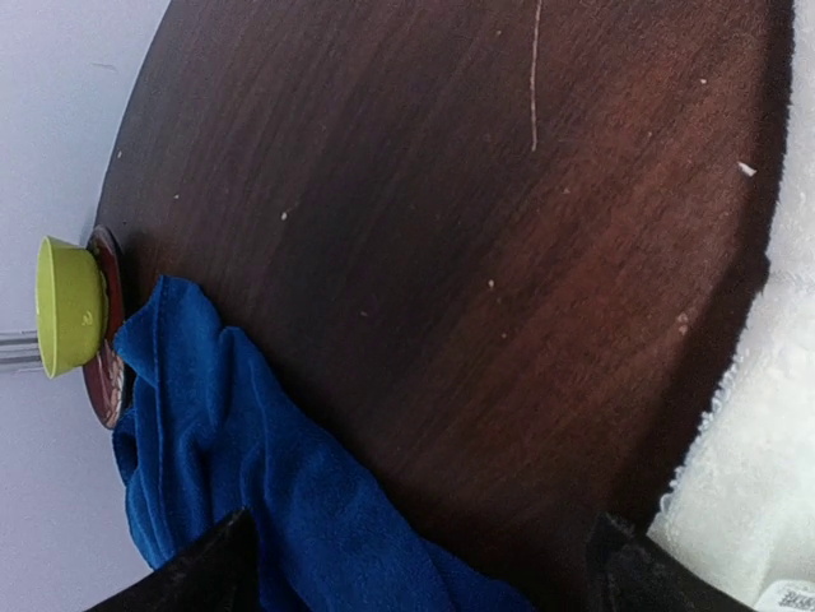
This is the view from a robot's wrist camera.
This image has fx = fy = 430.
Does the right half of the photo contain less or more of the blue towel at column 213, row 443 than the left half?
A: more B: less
B
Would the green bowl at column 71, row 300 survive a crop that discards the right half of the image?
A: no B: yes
B
